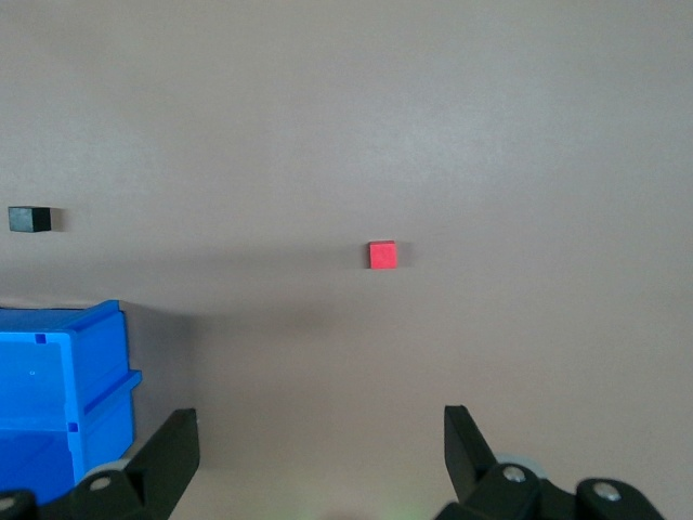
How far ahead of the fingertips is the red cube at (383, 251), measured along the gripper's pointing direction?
0.425m
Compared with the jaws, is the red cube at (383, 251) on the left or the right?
Right
